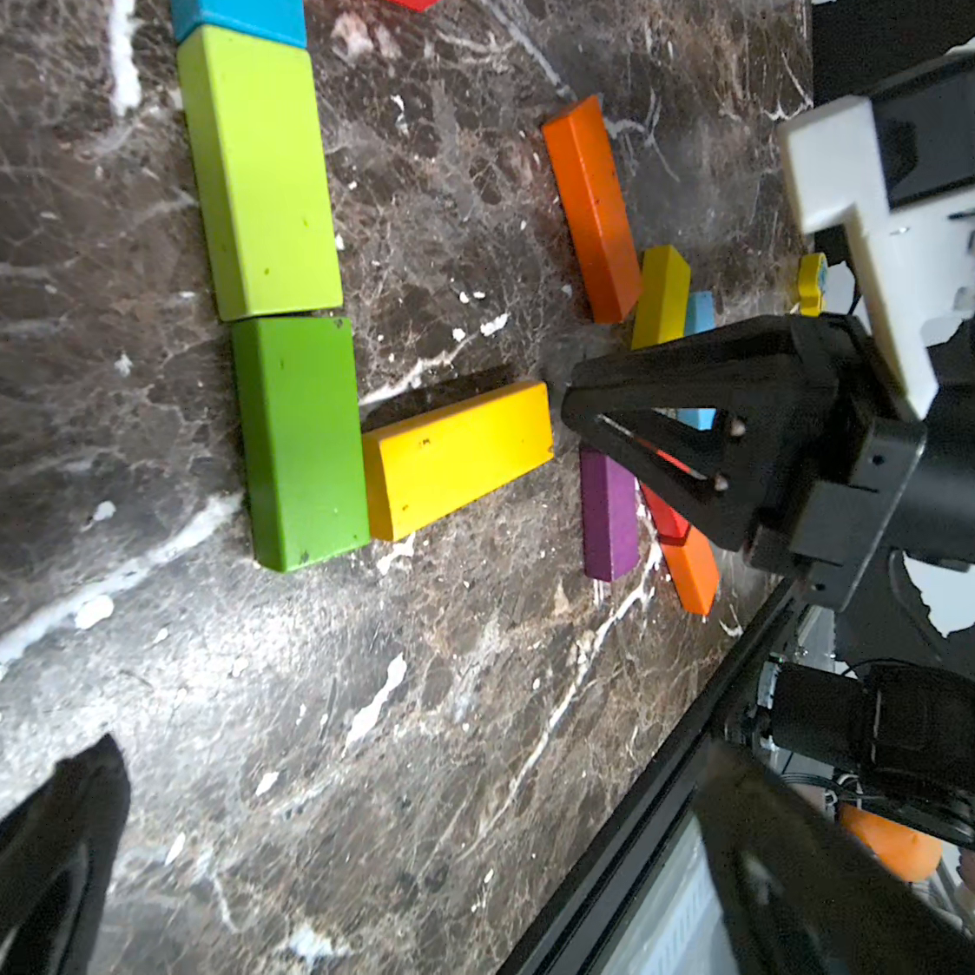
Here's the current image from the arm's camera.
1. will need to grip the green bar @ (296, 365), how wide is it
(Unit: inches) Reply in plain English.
In reality, the green bar @ (296, 365) is 1.2 inches wide.
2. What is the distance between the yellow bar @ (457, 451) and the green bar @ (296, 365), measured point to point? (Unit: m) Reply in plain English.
A straight line from the yellow bar @ (457, 451) to the green bar @ (296, 365) would be 0.066 metres long.
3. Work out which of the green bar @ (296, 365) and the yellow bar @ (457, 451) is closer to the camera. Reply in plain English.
Comparing the green bar @ (296, 365) and the yellow bar @ (457, 451), the smaller distance from the camera belongs to the green bar.
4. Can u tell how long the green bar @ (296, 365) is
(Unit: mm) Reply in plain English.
At its longest, the green bar @ (296, 365) measures roughly 60 millimetres.
